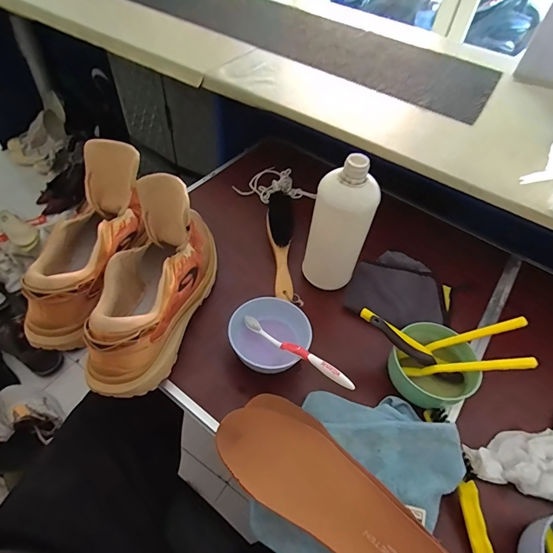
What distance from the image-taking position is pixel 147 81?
3.260 ft

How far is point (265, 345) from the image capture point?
527 millimetres

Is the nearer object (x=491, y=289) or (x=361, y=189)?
(x=361, y=189)

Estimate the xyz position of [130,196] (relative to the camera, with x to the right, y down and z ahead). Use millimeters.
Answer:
(-226, -125, 562)

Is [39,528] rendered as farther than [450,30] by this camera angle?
No

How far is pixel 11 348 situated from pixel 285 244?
3.219ft

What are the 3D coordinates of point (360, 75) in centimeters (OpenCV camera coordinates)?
(17.6, -42.3, 76.3)

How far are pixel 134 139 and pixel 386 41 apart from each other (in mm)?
813

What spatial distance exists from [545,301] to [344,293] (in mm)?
422

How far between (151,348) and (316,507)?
26.0 centimetres

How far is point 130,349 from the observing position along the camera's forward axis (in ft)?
1.372

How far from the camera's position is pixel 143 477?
1.658ft

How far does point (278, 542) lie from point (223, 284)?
355mm

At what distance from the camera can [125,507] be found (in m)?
0.491

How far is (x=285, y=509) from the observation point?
1.283 feet

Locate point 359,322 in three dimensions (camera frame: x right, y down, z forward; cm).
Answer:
(13.4, 7.4, 58.7)

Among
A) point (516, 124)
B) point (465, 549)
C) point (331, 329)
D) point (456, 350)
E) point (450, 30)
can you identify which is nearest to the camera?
point (465, 549)

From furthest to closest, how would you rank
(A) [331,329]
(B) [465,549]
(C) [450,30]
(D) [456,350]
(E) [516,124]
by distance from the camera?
(C) [450,30] → (E) [516,124] → (A) [331,329] → (D) [456,350] → (B) [465,549]

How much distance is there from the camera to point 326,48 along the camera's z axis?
0.821m

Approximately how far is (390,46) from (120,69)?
72.3cm

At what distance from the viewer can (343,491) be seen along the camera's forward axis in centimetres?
39.5

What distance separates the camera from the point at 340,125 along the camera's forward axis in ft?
2.196

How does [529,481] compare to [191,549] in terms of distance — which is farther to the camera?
[191,549]
